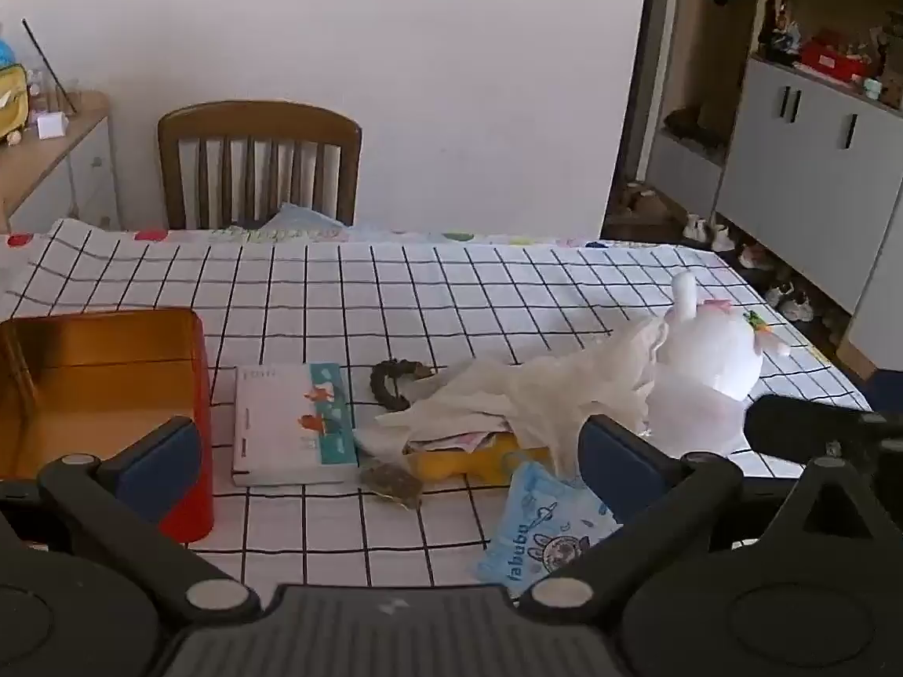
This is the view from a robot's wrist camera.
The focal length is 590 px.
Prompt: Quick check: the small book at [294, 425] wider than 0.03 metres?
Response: Yep

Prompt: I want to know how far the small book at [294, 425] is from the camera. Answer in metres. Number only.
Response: 0.408

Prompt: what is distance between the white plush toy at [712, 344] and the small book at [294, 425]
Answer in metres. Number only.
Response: 0.350

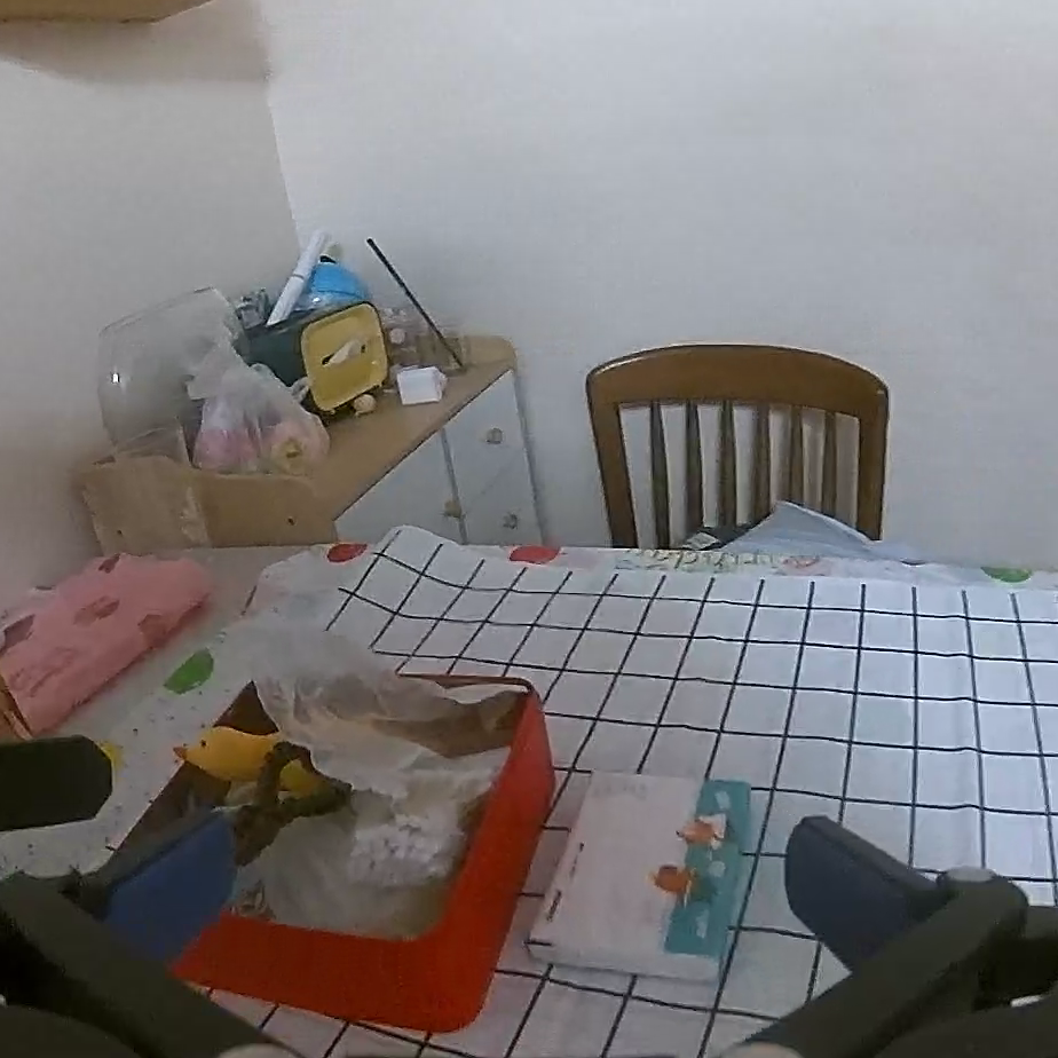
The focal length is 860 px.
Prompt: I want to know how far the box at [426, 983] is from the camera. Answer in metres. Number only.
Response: 0.320

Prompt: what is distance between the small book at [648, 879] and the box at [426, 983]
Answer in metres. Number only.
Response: 0.111

